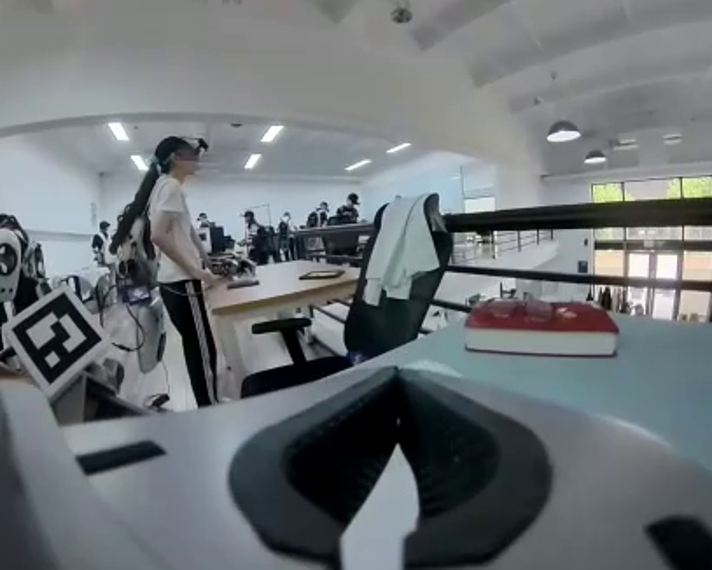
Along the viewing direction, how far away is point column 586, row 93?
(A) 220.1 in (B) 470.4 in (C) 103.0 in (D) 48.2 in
(C) 103.0 in
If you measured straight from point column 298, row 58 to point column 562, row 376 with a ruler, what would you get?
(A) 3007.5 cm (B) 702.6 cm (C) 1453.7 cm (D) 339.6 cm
(D) 339.6 cm
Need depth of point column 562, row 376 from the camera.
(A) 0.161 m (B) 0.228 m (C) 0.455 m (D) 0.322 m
(D) 0.322 m
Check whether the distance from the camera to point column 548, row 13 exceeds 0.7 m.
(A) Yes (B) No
(A) Yes
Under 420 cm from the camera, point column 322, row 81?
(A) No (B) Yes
(B) Yes
